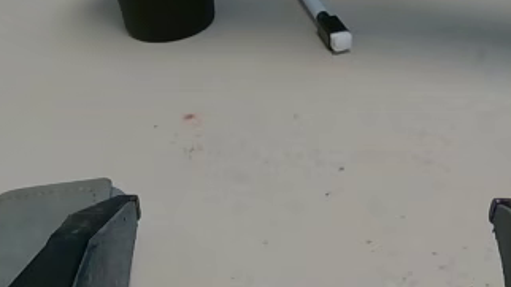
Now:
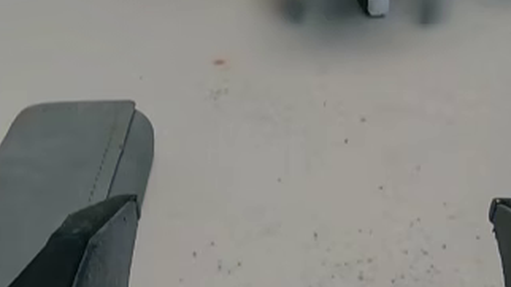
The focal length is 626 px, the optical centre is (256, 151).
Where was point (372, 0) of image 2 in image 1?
[334, 37]
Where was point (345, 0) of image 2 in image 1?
[307, 38]
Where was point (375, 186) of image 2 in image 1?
[362, 240]
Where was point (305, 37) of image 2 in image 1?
[272, 81]
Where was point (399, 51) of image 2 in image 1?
[367, 89]
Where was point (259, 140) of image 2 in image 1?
[240, 200]
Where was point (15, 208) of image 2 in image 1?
out of view
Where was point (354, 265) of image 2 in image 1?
out of view
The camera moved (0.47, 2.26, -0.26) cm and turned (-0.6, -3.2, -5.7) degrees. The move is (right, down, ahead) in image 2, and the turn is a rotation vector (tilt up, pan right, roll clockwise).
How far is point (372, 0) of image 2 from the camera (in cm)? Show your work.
In image 1: (334, 37)
Lens distortion: small
Corrected for the turn = (334, 37) rotated by (0.6, 3.2, 5.7) degrees = (381, 39)
Disparity in y = 39 - 0 = 39 px
Pixels from centre = 39 - 151 = -112 px
Depth = (focal length * move down - pixels from centre * move ahead) / disparity = (626 * 2.26 - (-112) * (-0.26)) / 39 = (1414.76 - 29.12) / 39 = 1385.64 / 39 = 35.5 cm
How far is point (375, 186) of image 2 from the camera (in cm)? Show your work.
In image 1: (362, 240)
Lens distortion: small
Corrected for the turn = (362, 240) rotated by (0.6, 3.2, 5.7) degrees = (389, 246)
Disparity in y = 246 - 186 = 60 px
Pixels from centre = 246 - 151 = 95 px
Depth = (focal length * move down - pixels from centre * move ahead) / disparity = (626 * 2.26 - 95 * (-0.26)) / 60 = (1414.76 - (-24.7)) / 60 = 1439.46 / 60 = 24.0 cm
